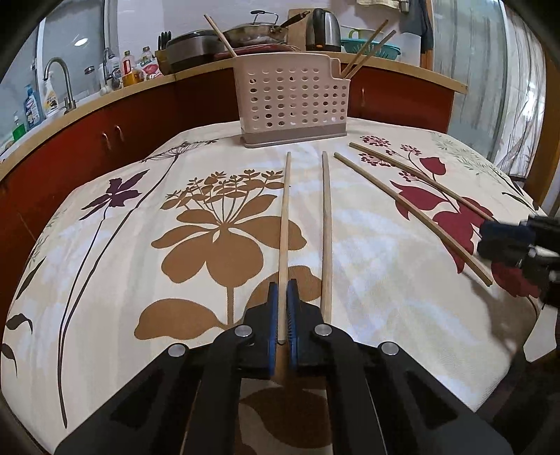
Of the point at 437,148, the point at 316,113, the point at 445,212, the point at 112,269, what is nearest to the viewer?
the point at 112,269

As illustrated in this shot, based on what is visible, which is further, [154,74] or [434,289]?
[154,74]

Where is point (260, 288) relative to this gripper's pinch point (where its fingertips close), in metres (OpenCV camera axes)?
(-0.013, 0.000, 0.005)

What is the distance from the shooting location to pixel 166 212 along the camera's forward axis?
7.89 inches

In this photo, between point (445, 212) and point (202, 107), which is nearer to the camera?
point (445, 212)

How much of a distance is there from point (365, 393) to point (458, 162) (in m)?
0.447

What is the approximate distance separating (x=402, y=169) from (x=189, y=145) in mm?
364

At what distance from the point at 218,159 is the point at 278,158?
8.8cm

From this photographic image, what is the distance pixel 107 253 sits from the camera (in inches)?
6.34

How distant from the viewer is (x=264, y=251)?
15.9 centimetres

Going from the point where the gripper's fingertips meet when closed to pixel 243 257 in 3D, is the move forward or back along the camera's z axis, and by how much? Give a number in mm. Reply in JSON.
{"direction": "forward", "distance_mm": 25}

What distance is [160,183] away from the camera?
250mm

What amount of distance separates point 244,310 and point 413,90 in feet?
2.570

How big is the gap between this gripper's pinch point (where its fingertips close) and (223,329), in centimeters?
4.3

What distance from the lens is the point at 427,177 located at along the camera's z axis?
23.2 cm

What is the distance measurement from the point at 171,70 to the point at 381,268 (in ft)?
4.032

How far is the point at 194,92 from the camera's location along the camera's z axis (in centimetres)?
70.9

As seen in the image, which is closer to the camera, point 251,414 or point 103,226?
point 251,414

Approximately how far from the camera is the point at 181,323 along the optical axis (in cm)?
11.7

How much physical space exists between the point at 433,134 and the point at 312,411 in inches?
24.48

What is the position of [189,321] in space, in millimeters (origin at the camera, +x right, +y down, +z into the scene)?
(-57, 54, 118)

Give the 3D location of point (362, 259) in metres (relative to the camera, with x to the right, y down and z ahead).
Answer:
(0.060, 0.018, 0.149)

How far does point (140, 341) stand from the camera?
4.12 inches

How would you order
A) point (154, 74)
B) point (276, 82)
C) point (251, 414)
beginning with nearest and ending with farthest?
point (251, 414), point (276, 82), point (154, 74)

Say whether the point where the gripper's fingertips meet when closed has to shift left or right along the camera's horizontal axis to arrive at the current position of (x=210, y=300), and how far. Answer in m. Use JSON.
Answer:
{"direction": "left", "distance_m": 0.046}

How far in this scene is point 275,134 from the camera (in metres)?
0.304

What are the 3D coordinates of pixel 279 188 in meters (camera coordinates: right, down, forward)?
(-0.002, -0.048, 0.219)
